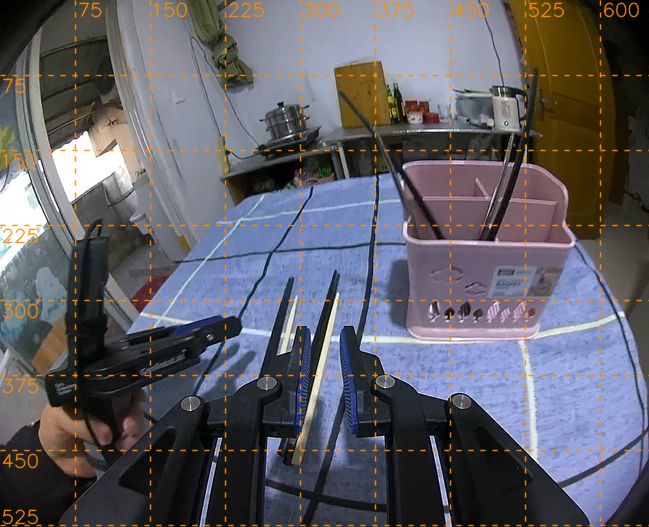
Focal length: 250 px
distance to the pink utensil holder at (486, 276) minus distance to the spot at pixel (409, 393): 0.087 meters
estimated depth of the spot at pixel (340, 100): 1.314 meters
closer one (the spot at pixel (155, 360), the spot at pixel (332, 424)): the spot at pixel (155, 360)
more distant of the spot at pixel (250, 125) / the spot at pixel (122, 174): the spot at pixel (122, 174)
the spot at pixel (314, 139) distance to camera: 1.349 meters
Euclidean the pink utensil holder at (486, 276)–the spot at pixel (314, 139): 1.448 meters
